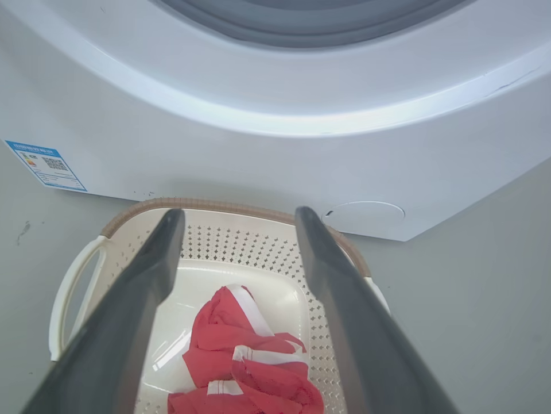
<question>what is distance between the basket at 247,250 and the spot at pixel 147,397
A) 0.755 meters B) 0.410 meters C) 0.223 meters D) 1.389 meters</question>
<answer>C</answer>
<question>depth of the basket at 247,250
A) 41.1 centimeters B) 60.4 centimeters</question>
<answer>A</answer>
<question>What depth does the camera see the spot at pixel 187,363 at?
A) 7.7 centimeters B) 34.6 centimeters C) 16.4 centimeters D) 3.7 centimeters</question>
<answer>B</answer>
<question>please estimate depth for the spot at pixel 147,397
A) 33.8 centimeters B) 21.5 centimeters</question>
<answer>A</answer>
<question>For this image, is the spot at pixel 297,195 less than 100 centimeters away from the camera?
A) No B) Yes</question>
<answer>B</answer>
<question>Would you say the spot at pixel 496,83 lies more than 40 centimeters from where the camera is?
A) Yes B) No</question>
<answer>B</answer>
